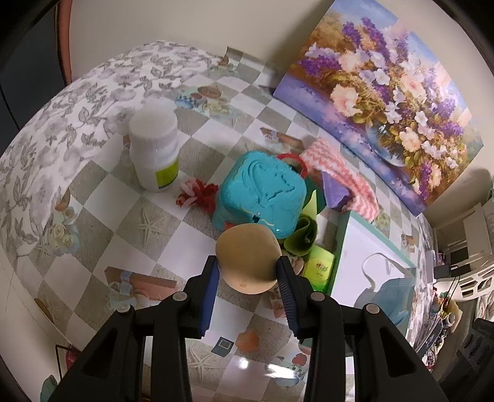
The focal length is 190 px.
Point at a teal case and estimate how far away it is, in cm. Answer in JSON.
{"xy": [262, 194], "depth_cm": 17.4}
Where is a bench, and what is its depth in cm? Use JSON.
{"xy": [123, 234], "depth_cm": 19.6}
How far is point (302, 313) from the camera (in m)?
0.070
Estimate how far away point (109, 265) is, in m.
0.177
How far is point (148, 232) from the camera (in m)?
0.209
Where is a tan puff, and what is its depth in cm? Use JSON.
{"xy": [247, 259], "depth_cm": 11.5}
